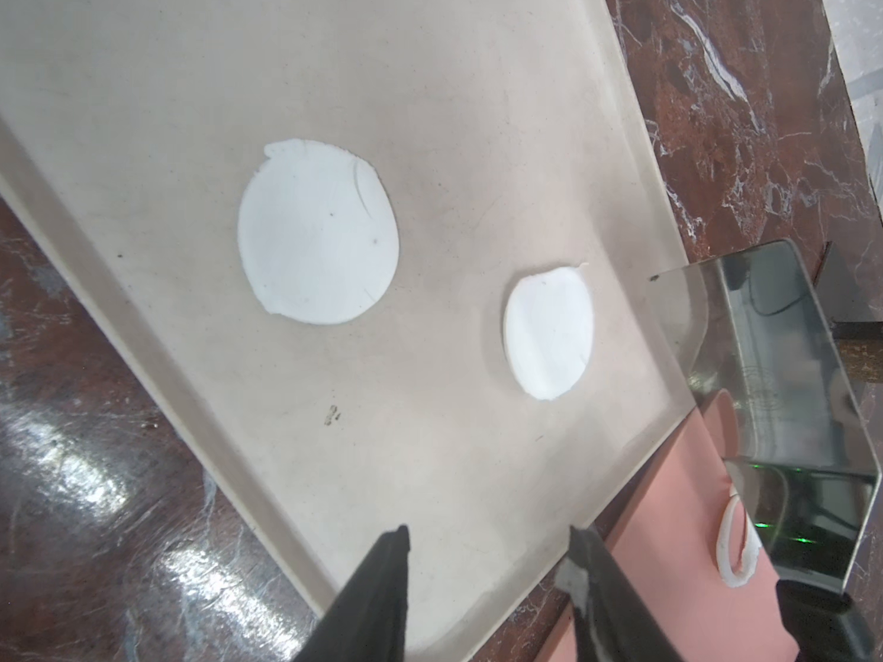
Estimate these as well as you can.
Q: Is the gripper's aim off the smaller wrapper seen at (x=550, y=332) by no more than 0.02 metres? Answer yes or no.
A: no
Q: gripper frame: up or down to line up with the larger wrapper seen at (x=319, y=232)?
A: up
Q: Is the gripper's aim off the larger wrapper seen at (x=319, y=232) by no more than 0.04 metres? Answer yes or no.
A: no
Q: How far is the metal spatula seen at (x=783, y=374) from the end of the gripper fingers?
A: approximately 0.150 metres
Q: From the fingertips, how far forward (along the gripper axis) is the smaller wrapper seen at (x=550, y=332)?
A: approximately 0.133 metres
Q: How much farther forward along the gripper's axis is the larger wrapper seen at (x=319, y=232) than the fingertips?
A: approximately 0.097 metres
